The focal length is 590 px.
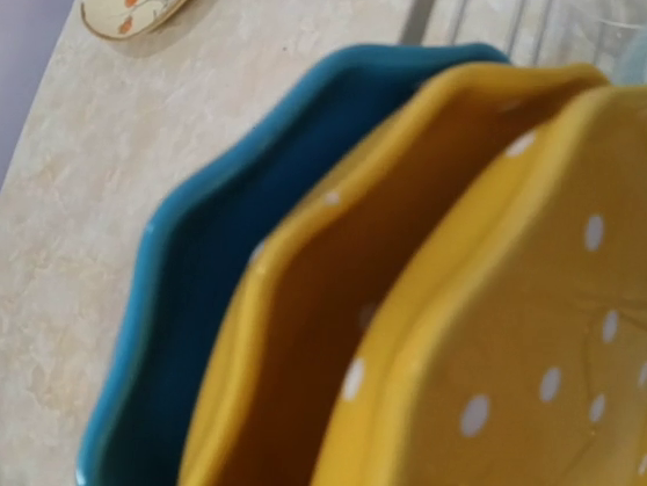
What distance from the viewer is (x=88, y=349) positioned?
1.391 feet

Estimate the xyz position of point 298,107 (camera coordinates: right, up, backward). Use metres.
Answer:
(-0.005, 0.028, -0.119)

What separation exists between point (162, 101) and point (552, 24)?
0.948 ft

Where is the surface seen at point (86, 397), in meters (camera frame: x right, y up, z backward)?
(-0.176, -0.115, -0.414)

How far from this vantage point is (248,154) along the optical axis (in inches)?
4.54

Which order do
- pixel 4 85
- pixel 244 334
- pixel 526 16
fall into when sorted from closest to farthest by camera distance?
pixel 244 334, pixel 526 16, pixel 4 85

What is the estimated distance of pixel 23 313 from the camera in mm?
490

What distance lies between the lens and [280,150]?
0.118 m

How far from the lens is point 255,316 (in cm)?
9.1

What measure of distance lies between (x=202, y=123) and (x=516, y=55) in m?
0.221

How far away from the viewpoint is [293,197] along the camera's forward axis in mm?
121

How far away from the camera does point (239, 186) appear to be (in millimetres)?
114

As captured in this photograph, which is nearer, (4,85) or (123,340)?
(123,340)

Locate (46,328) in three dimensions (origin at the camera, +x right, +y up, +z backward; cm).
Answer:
(-23.1, -7.1, -46.3)

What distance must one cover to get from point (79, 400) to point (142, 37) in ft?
0.999

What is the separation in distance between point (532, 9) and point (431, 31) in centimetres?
5.8

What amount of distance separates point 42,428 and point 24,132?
30.8cm

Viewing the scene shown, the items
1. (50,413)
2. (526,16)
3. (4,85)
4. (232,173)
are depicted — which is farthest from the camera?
(4,85)

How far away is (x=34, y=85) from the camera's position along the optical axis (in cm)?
60.9

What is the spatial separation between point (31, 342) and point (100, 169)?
0.161m

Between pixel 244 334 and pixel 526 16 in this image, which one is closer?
pixel 244 334

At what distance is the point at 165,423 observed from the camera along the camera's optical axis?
0.107 metres
